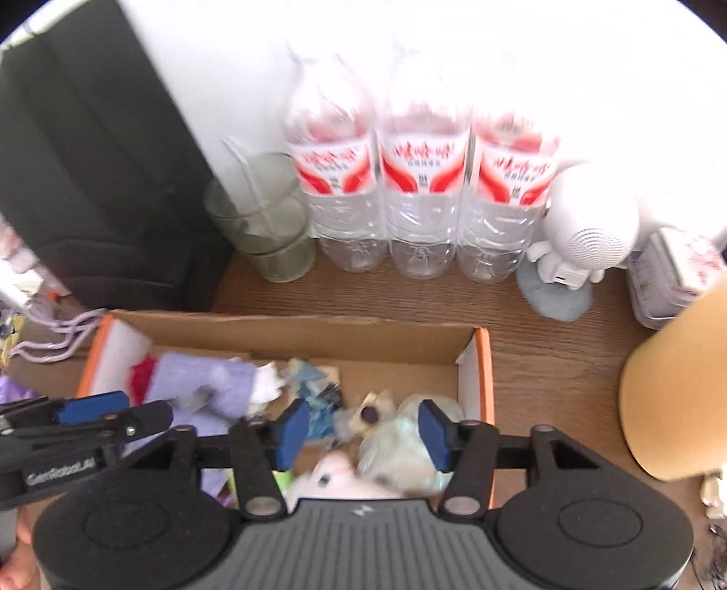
- Quick one: depth of point (568,408)?
A. 0.25m
B. 0.12m
- A. 0.25m
- is point (410,290) more distant from the lens than point (502,229)
A. Yes
B. No
- A. Yes
- Estimate the real-world distance between point (502,229) and point (408,71).
A. 0.25m
B. 0.14m
C. 0.07m
- B. 0.14m
- In this picture, how far from the camera is point (522,96)?
A. 0.05m
B. 0.15m
C. 0.08m
- B. 0.15m
- Point (408,71) further away than point (361,405)?
A. No
B. Yes
- A. No
- In this picture, how far from the camera is point (584,200)?
A. 0.19m
B. 0.39m
- A. 0.19m
